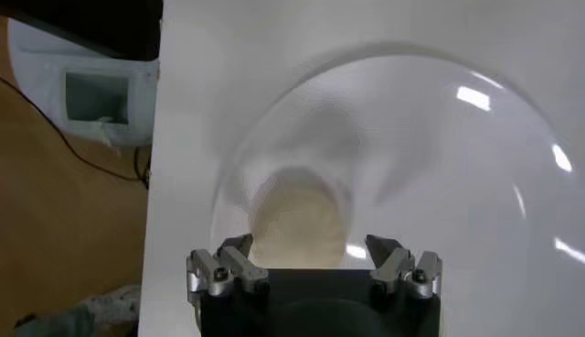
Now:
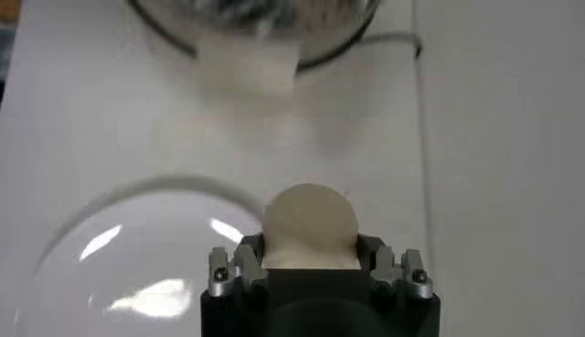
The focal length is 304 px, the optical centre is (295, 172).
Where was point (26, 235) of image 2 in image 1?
[207, 166]
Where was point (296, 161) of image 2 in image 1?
[544, 89]
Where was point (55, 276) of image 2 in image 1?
[240, 217]
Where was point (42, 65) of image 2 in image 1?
out of view
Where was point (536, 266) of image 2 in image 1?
out of view
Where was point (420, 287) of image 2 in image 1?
on the gripper
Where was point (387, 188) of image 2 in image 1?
out of view
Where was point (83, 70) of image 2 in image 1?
out of view
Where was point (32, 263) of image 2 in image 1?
[214, 199]
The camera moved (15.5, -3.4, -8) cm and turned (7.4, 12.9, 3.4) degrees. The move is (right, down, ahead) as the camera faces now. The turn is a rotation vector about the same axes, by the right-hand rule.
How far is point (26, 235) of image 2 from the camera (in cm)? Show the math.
In image 1: (207, 166)
Lens distortion: small
Corrected for the turn = (207, 166) rotated by (-7.4, -12.9, -3.4) degrees = (126, 215)
Shift in x = 126 − 26 = 100 px
Pixels from centre = 126 − 295 = -169 px
Depth = (focal length × move right − pixels from centre × move ahead) / shift = (304 × 15.5 − (-169) × (-8)) / 100 = (4712 − 1352) / 100 = 3360 / 100 = 33.6 cm
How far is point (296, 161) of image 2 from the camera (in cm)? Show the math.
In image 1: (544, 89)
Lens distortion: small
Corrected for the turn = (544, 89) rotated by (-7.4, -12.9, -3.4) degrees = (438, 128)
Shift in x = 438 − 296 = 142 px
Pixels from centre = 438 − 295 = 143 px
Depth = (focal length × move right − pixels from centre × move ahead) / shift = (304 × 15.5 − 143 × (-8)) / 142 = (4712 − (-1144)) / 142 = 5856 / 142 = 41.2 cm
